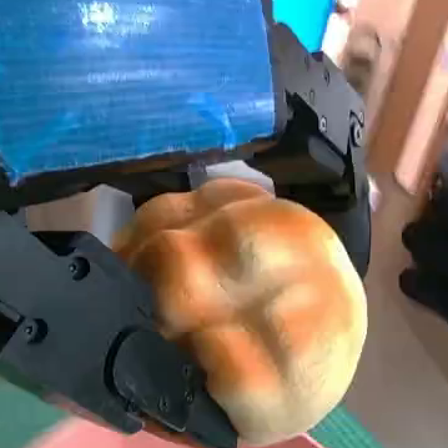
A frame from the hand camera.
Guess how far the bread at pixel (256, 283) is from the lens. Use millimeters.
107 mm.
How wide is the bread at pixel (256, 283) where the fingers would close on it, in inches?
About 1.7 in across.
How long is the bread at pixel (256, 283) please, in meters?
Estimated 0.065 m.
